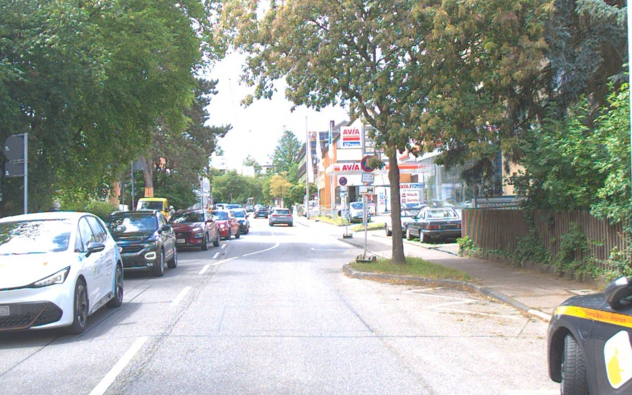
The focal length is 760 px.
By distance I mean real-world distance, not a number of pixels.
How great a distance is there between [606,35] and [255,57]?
28.4ft

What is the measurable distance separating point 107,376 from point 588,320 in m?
4.01

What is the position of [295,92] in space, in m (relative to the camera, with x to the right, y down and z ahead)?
(-0.49, -2.35, 17.99)

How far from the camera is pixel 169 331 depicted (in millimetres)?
9223

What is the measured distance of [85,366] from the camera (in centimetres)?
722

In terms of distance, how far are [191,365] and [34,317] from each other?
283 centimetres

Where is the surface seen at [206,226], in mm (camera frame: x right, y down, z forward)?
(-4247, 1091, 29432)

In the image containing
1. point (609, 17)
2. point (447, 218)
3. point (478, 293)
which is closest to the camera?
point (478, 293)

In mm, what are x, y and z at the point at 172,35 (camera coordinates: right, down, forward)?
(-5148, -5552, 27315)

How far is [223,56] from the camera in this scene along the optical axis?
118 feet

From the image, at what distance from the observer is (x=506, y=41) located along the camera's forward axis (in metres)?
15.8

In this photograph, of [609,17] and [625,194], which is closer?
[625,194]

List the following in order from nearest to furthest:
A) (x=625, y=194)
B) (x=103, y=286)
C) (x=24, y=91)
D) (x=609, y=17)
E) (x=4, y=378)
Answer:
(x=4, y=378)
(x=103, y=286)
(x=625, y=194)
(x=609, y=17)
(x=24, y=91)

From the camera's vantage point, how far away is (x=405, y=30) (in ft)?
51.0

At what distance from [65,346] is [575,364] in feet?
17.9

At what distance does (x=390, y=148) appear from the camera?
1721 centimetres

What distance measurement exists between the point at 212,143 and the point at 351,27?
34536 millimetres

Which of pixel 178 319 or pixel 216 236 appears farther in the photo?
pixel 216 236

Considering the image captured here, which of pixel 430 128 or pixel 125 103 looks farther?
pixel 125 103

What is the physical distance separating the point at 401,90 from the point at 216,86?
3210 centimetres

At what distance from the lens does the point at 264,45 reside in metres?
18.8

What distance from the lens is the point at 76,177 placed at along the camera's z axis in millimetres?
34658

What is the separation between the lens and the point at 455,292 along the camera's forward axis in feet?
46.9
